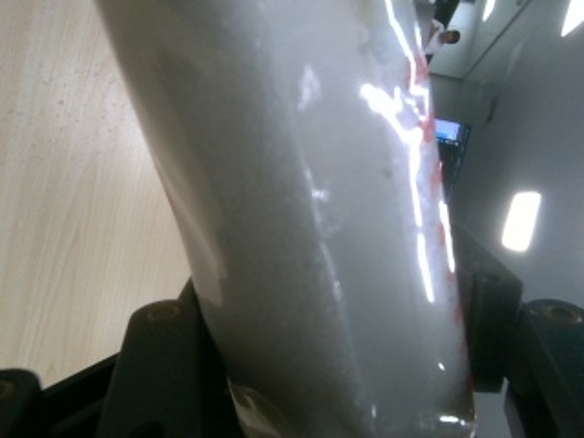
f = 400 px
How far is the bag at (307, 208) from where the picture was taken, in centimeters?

From where the picture was taken, the bag at (307, 208) is about 6 cm away.

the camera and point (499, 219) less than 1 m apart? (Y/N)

N

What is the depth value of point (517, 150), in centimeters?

Point (517, 150) lies at roughly 213 cm from the camera.

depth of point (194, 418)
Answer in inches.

Seen from the camera, point (194, 418) lies at a depth of 2 in.

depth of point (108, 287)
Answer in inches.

The depth of point (108, 287) is 12 in.

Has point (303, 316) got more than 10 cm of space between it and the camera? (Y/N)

N

